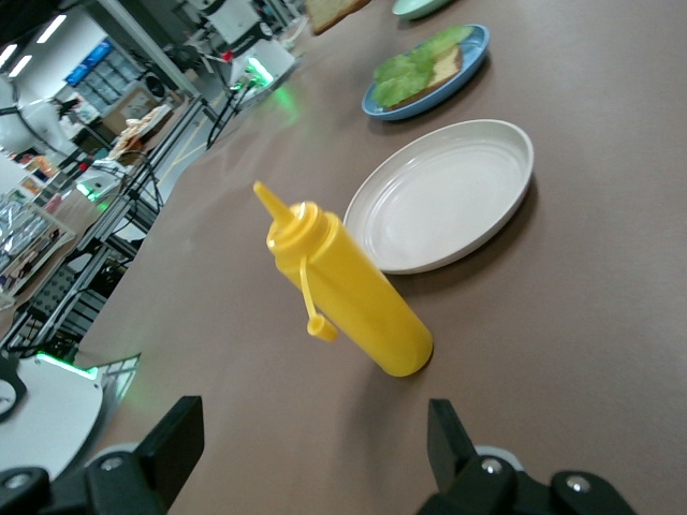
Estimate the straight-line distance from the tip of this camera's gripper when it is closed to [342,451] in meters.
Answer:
0.162

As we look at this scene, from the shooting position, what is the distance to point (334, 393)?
1.127ft

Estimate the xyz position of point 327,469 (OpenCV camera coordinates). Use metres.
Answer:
(-0.013, 0.153, 0.301)

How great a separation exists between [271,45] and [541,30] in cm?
82.0

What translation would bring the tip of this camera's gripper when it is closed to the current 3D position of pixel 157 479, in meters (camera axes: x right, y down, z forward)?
(-0.042, 0.002, -0.049)

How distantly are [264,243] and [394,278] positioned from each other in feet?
0.874

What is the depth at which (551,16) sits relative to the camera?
532 millimetres

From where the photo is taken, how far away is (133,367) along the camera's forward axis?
22.67 inches

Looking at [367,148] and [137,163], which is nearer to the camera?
[367,148]

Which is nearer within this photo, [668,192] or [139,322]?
[668,192]

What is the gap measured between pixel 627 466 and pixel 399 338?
0.135 metres

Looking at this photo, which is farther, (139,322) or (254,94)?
(254,94)

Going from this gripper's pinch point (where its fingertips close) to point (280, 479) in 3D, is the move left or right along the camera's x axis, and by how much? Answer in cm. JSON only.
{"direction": "left", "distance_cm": 4.0}

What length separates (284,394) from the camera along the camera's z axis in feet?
1.232

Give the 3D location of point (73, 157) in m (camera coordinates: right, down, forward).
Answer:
(-1.055, -0.396, 1.592)

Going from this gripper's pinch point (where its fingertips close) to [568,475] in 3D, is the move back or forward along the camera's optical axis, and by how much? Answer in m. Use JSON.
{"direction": "back", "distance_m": 0.064}

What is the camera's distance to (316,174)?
636 mm

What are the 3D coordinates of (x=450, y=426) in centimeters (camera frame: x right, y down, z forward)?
(3.2, 5.1, 12.6)

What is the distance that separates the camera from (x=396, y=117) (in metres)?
0.570

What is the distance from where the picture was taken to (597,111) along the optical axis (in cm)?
37.7

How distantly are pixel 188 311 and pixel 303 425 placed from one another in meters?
0.314

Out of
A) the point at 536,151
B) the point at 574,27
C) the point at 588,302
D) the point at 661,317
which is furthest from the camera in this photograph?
the point at 574,27

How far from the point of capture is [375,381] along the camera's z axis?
32.7cm

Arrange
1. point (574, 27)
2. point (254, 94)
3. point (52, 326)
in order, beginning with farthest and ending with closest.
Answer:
point (52, 326)
point (254, 94)
point (574, 27)

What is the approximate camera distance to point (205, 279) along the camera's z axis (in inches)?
24.36

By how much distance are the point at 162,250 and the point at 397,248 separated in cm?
58.1

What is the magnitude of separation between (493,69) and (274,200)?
1.435ft
